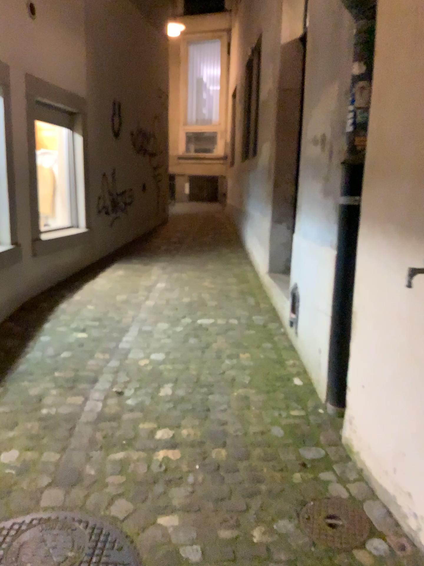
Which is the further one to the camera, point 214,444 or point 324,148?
point 324,148

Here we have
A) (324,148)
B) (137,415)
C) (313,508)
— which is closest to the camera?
(313,508)

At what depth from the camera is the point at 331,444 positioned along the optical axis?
84.1 inches

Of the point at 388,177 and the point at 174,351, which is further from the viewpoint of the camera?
the point at 174,351

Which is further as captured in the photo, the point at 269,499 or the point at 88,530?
the point at 269,499

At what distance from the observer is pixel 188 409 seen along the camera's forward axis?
2.41m

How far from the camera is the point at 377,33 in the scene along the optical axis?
5.76 feet

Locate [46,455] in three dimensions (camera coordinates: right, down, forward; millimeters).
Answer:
(-703, 761, 2029)

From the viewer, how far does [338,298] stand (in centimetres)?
238

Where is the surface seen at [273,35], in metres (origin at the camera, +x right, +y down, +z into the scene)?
(0.64, -2.45, 4.84)

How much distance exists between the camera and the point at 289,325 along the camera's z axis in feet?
11.2

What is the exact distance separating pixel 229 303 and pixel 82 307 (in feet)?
3.95

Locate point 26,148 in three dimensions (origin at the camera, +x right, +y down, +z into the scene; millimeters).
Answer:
(-1407, -979, 3625)

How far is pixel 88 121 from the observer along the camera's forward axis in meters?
4.76

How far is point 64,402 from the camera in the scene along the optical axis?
95.8 inches

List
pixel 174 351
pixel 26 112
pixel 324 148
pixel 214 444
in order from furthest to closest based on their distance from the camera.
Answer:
pixel 26 112
pixel 174 351
pixel 324 148
pixel 214 444

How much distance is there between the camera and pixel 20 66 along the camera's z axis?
3480 millimetres

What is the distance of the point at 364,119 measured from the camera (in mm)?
2027

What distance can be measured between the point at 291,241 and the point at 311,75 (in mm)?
1673

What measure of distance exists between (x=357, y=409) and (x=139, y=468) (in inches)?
37.2

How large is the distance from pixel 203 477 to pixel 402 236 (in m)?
1.21

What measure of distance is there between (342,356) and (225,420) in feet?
2.17

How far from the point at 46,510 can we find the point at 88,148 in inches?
148
